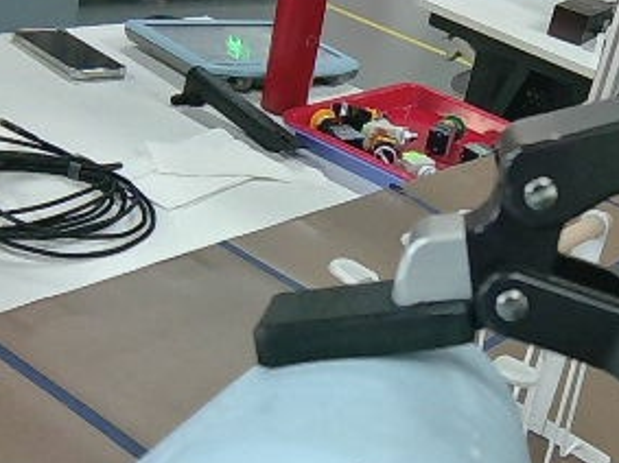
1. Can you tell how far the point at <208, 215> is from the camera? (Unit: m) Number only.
1.102
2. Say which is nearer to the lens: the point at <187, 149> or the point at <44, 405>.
point at <44, 405>
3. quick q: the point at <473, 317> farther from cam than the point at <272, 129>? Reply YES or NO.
NO
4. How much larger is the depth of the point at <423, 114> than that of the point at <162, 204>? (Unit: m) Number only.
0.358
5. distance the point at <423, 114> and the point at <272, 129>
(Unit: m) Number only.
0.280
